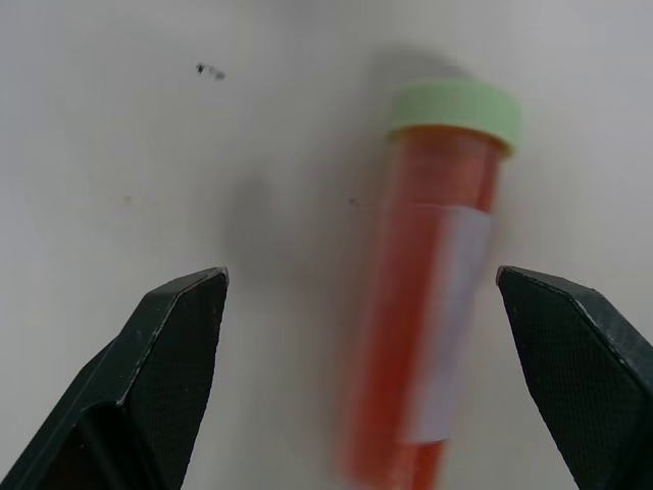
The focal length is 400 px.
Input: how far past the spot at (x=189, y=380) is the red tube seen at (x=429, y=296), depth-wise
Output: 3.0 centimetres
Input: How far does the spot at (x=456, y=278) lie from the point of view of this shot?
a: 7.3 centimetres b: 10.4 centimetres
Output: b
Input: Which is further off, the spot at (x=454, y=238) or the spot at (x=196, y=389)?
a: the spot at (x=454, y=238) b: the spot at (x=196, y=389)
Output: a
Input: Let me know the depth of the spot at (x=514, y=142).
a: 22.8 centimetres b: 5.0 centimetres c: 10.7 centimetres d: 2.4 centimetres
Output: c
